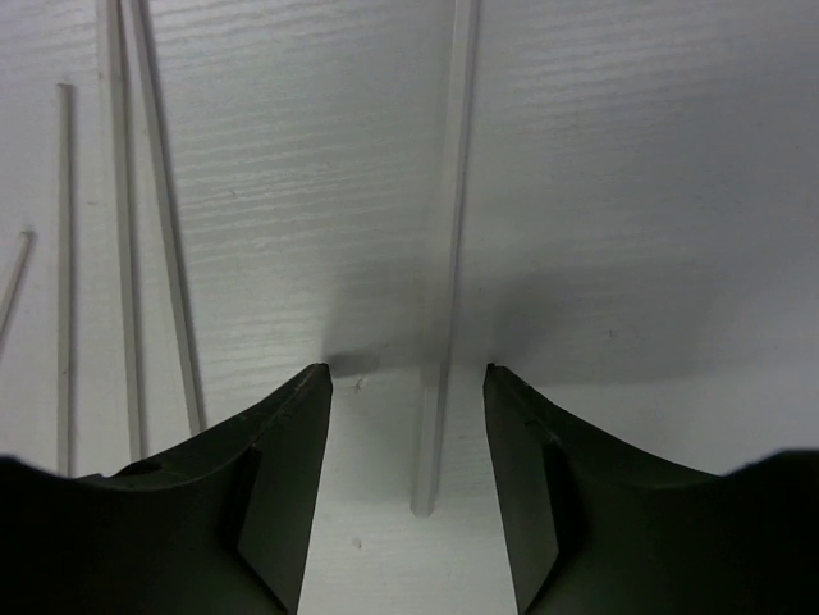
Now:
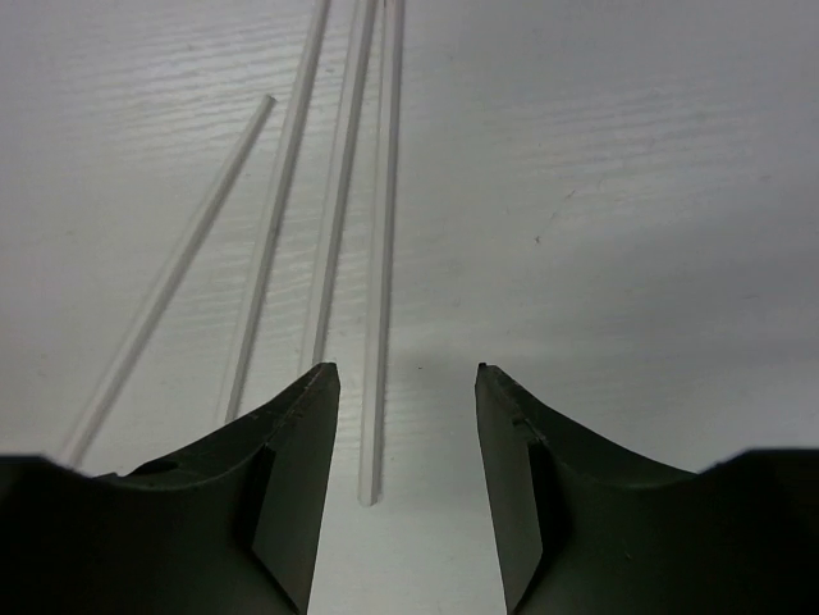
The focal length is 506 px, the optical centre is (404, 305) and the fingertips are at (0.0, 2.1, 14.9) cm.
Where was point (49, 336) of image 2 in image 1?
out of view
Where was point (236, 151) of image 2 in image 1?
[5, 287]
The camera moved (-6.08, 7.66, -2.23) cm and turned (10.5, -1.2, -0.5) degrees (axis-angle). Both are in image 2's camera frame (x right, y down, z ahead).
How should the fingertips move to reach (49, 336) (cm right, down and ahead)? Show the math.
Match in image 1: out of view, so can't triangulate
Estimated depth ≈ 20.2 cm
Right of the camera ≈ -14.4 cm
Down from the camera ≈ 1.2 cm
From the fingertips = (right, down, depth) - fingertips = (-14.4, 1.2, 20.2) - (0.0, 2.1, 14.9) = (-14.4, -0.9, 5.3) cm
Would the fingertips close on that exact spot? no
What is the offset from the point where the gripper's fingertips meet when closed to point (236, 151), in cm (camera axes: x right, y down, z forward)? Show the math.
Match in image 1: (5, 287)
Lens distortion: small
With the camera's turn undone = (5, 287) rotated by (-10.5, 1.2, 0.5) degrees = (18, 376)
Shift in y = 376 - 151 = 225 px
Pixels from centre = 376 - 305 = 71 px
Depth = (focal length · move down - pixels from centre · move ahead) / shift = (506 · 7.66 - 71 · (-2.23)) / 225 = (3875.96 - (-158.33)) / 225 = 4034.29 / 225 = 17.9 cm
Right of the camera = (x - centre x) · depth / focal length = (236 - 404) · 17.9 / 506 = -5.9 cm
Down from the camera = (y - centre y) · depth / focal length = (151 - 305) · 17.9 / 506 = -5.4 cm
From the fingertips = (right, down, depth) - fingertips = (-5.9, -5.4, 17.9) - (0.0, 2.1, 14.9) = (-5.9, -7.5, 3.0) cm
Would the fingertips close on that exact spot? no
